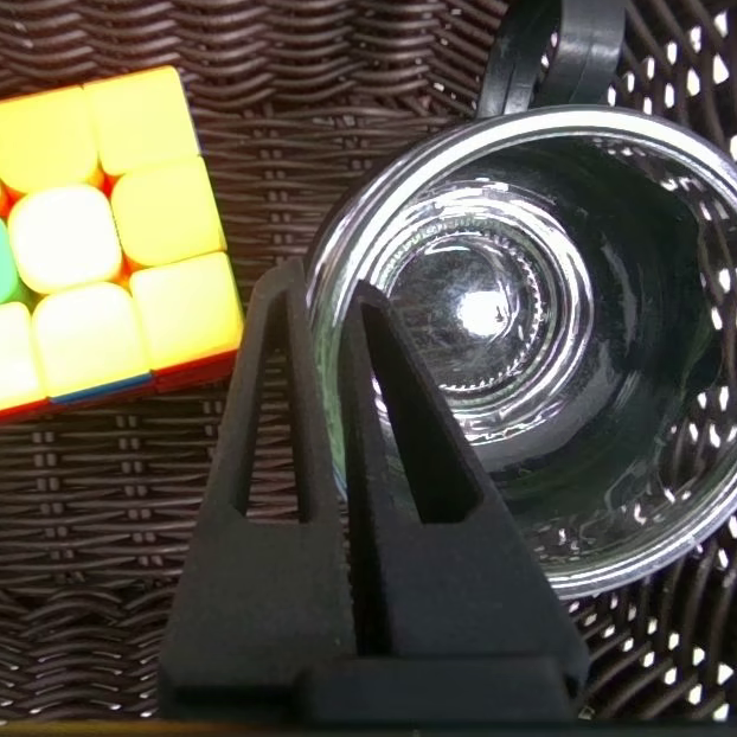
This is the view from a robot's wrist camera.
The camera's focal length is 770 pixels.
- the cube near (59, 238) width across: 1.8 cm
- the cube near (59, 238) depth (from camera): 13.7 cm
